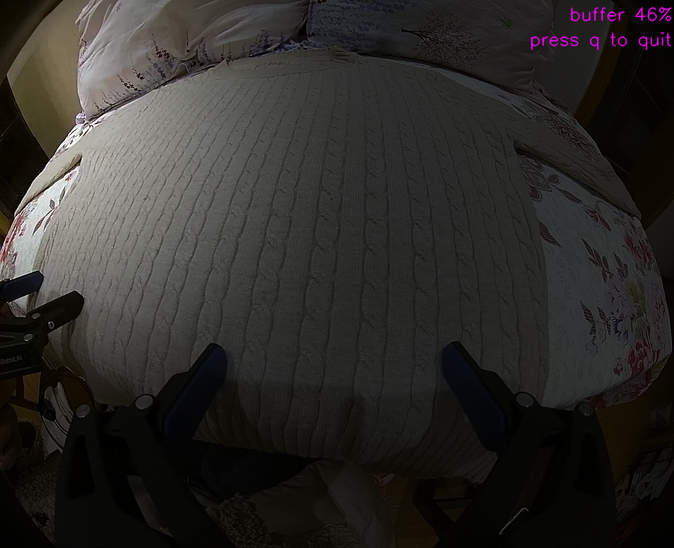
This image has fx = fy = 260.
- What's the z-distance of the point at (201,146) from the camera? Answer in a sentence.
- From where the picture was taken, the point at (201,146) is about 0.157 m away.
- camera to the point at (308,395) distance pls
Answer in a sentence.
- Relative to the camera, the point at (308,395) sits at a depth of 0.090 m.
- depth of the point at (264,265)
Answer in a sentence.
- The point at (264,265) lies at roughly 0.112 m from the camera.
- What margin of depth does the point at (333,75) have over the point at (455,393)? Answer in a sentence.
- The extra depth of the point at (333,75) over the point at (455,393) is 0.140 m.
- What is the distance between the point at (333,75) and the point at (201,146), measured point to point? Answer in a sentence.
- The actual distance between the point at (333,75) and the point at (201,146) is close to 0.171 m.
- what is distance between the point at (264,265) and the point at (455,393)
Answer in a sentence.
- The point at (264,265) and the point at (455,393) sit about 0.095 m from each other.
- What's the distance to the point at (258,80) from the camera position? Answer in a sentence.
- From the look of it, the point at (258,80) is 0.228 m from the camera.
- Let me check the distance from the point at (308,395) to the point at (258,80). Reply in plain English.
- Straight-line distance, the point at (308,395) to the point at (258,80): 0.315 m.
